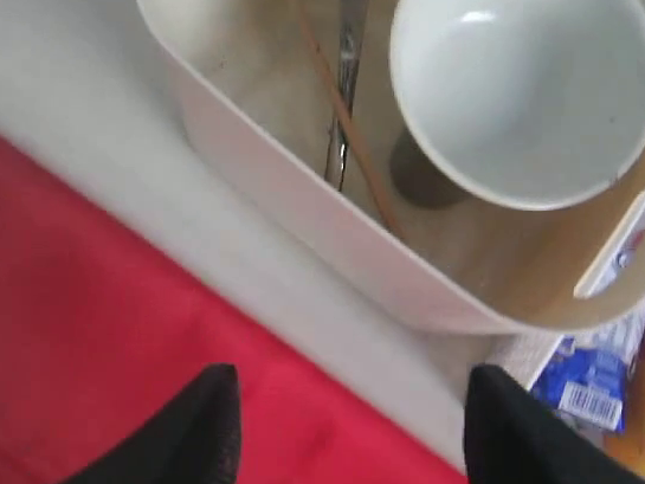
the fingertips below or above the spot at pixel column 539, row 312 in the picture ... below
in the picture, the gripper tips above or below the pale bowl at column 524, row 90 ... below
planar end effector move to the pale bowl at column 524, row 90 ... right 8.6 cm; up 4.4 cm
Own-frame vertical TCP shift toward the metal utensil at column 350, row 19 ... up
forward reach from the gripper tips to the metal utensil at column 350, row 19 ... 22.2 cm
